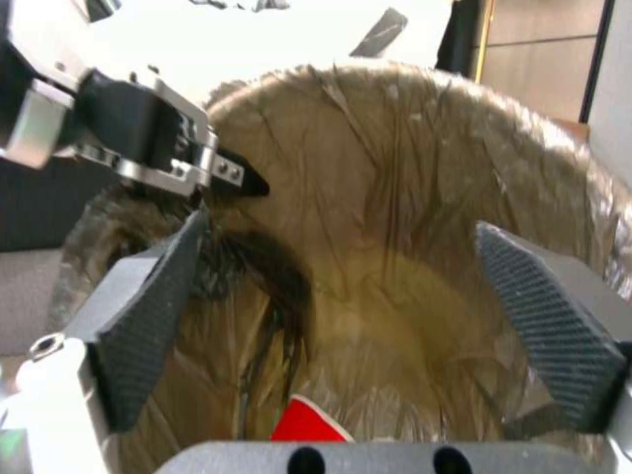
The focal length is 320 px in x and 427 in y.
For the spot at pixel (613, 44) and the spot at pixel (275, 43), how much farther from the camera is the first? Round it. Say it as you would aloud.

Six inches

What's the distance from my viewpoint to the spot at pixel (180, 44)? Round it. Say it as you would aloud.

Twenty-one inches

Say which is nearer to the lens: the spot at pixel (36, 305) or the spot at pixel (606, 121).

The spot at pixel (36, 305)

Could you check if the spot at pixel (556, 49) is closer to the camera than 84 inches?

Yes

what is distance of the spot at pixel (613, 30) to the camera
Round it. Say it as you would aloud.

Thirty-two inches

